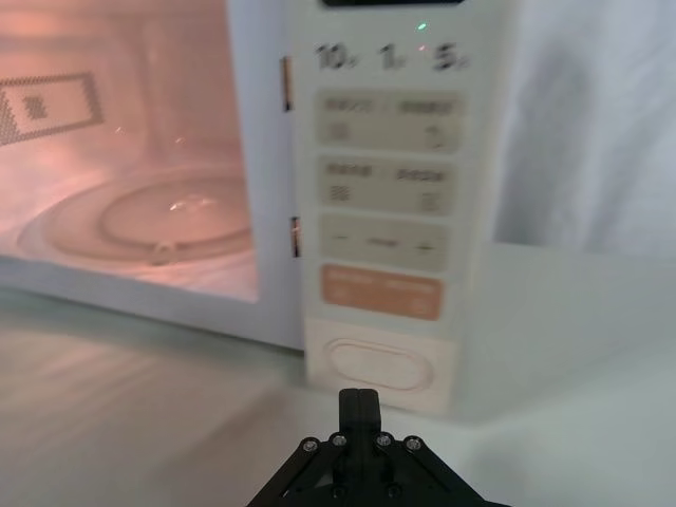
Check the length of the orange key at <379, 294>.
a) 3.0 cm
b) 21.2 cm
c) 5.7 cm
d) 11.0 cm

c

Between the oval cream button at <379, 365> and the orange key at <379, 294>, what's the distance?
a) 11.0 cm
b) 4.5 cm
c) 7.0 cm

b

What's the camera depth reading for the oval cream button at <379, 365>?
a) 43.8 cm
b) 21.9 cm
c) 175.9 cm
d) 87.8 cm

b

